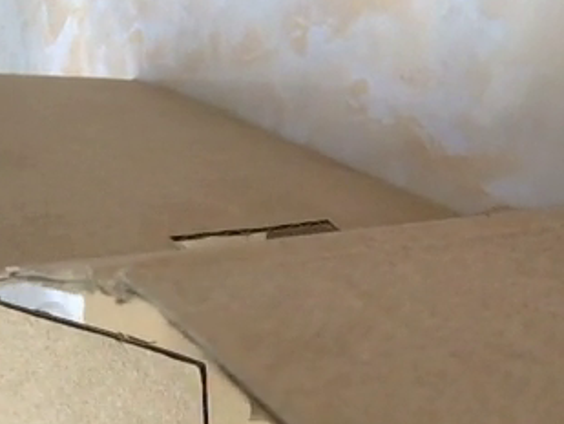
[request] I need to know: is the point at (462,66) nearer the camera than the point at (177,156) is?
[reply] yes
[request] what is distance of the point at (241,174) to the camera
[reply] ~158mm
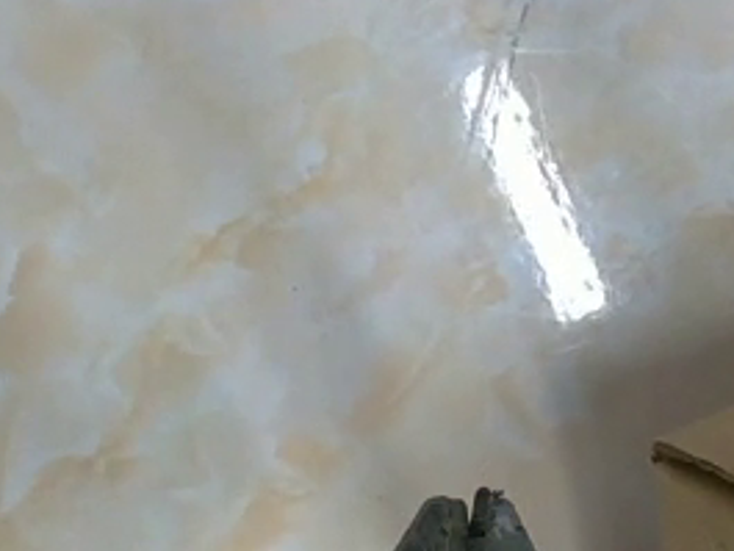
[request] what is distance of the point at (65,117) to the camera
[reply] ~189mm
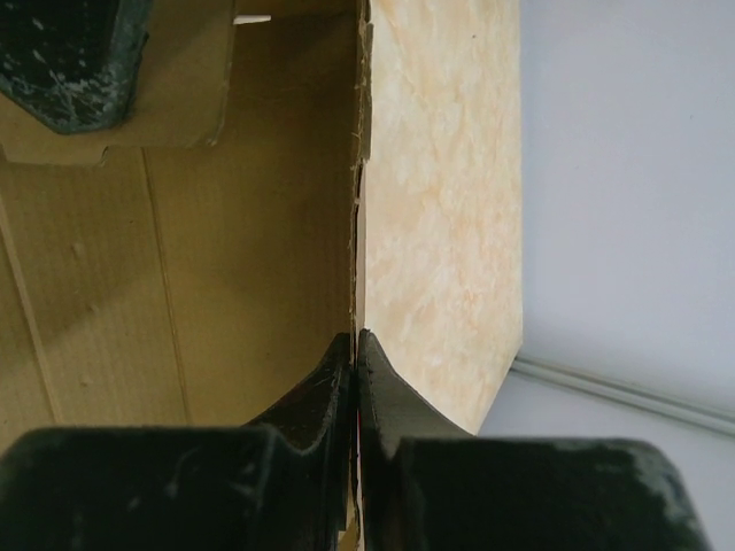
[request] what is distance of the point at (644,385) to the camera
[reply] ~654mm
